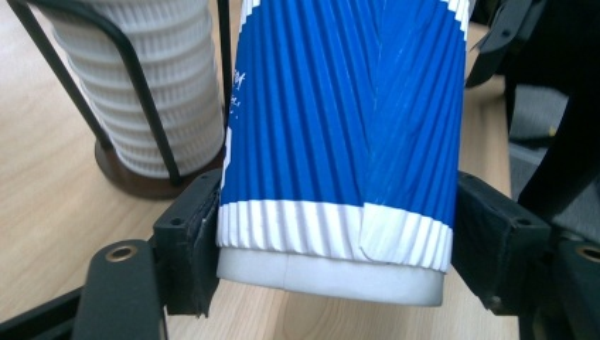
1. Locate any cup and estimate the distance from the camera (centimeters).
(340, 133), 5.8cm
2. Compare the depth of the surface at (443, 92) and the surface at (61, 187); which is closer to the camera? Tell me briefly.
The surface at (443, 92) is closest.
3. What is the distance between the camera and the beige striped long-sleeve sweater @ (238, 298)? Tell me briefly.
I don't see the beige striped long-sleeve sweater anywhere in the frame.
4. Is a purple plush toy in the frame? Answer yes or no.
no
